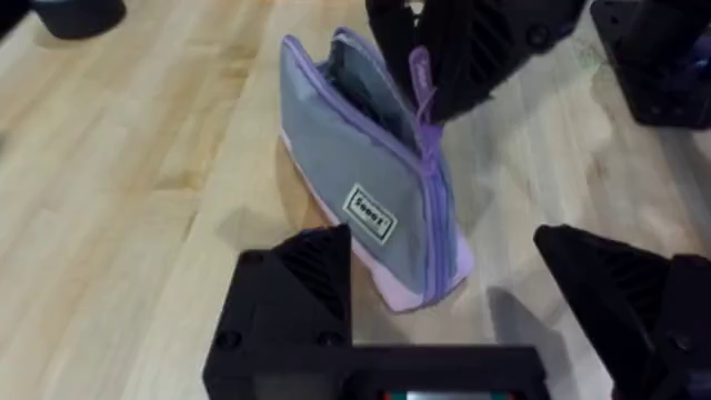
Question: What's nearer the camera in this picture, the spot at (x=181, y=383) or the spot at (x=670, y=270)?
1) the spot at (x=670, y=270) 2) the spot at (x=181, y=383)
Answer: 1)

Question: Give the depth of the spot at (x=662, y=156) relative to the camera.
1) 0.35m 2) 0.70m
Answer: 1)

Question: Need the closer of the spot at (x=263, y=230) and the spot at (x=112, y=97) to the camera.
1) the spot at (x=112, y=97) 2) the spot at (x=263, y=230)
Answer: 2)

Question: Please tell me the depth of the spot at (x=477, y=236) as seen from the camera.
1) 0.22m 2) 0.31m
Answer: 2)

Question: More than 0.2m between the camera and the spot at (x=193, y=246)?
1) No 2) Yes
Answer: 2)

